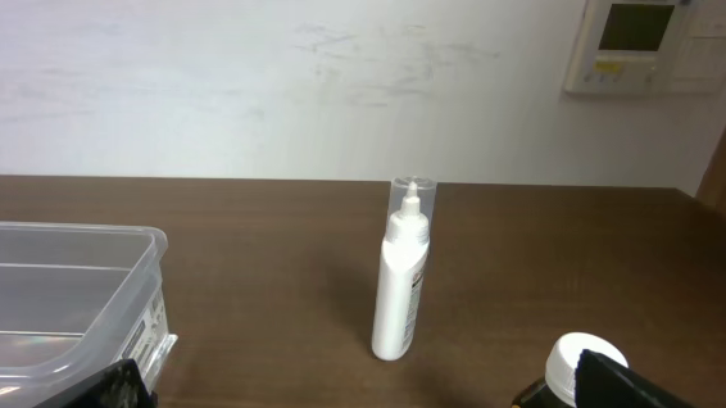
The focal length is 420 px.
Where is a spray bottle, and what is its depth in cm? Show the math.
Position in the image: (400, 272)
Endpoints: (380, 265), (423, 272)
Apparent span = sqrt((423 - 380)^2 + (272 - 265)^2) = 44 px
Real span ≈ 3.1 cm
Distance = focal length * real span / apparent span = 420 * 3.1 / 44 = 29.6 cm
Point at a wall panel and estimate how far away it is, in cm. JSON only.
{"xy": [640, 45], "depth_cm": 55.0}
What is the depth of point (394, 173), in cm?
62.5
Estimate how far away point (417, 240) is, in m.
0.280
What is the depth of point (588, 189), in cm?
63.7
